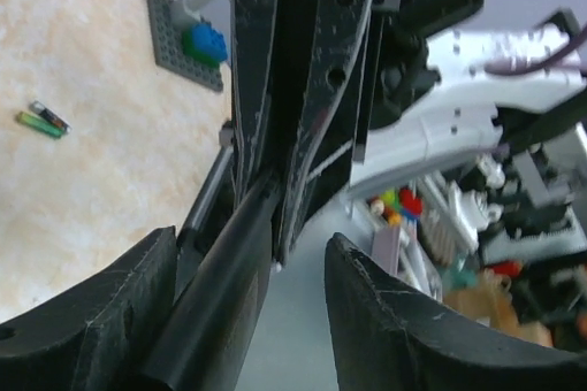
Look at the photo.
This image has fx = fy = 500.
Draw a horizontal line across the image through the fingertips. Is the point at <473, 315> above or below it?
below

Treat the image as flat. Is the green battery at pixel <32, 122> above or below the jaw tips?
above

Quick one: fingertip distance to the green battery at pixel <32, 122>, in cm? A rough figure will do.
38 centimeters

